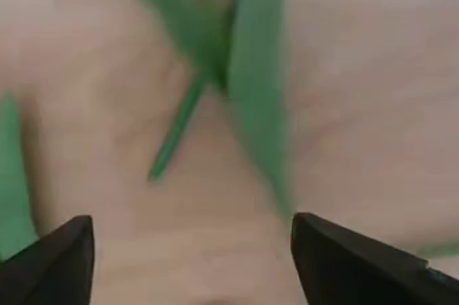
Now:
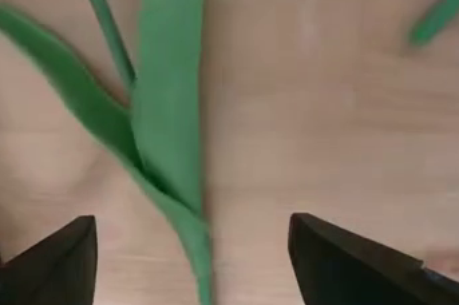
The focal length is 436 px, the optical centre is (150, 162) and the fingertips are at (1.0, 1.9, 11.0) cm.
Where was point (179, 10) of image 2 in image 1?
[13, 175]
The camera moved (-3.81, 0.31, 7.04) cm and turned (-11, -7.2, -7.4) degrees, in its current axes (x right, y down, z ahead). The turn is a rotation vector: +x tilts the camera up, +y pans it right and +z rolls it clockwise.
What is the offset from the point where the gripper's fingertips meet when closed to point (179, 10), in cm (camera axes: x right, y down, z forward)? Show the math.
In image 1: (13, 175)
Lens distortion: small
Without the rotation = (13, 175) rotated by (11, 7.2, 7.4) degrees = (74, 78)
Disparity in x = 74 - 179 = -105 px
Pixels from centre = 74 - 150 = -76 px
Depth = (focal length * move right - pixels from centre * move ahead) / disparity = (436 * (-3.81) - (-76) * 7.04) / (-105) = (-1661.16 - (-535.04)) / (-105) = -1126.12 / (-105) = 10.7 cm
Right of the camera = (x - centre x) * depth / focal length = (179 - 150) * 10.7 / 436 = 0.7 cm
Down from the camera = (y - centre y) * depth / focal length = (10 - 162) * 10.7 / 436 = -3.7 cm
Offset = (right, down, depth) - fingertips = (0.7, -3.7, 10.7) - (1.0, 1.9, 11.0) = (-0.3, -5.6, -0.3) cm
Between the fingers? no
